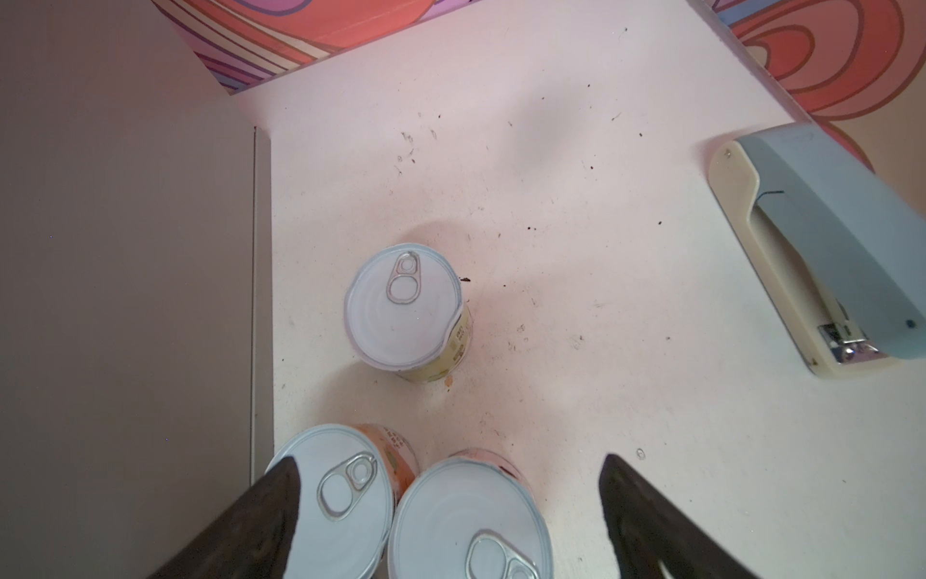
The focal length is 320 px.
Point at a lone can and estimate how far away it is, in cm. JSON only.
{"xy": [405, 311], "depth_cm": 19.4}
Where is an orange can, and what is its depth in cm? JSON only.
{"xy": [340, 490], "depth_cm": 16.5}
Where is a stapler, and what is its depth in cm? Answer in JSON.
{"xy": [822, 241], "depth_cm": 18.1}
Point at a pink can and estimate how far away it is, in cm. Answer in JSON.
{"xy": [471, 521], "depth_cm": 15.2}
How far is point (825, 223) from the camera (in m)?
0.178
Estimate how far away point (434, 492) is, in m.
0.158
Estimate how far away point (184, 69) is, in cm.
26.0
